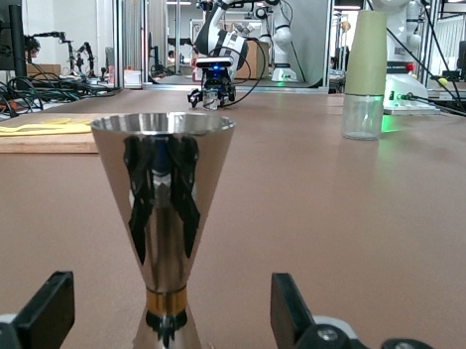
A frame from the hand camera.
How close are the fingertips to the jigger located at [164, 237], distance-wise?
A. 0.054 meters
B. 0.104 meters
A
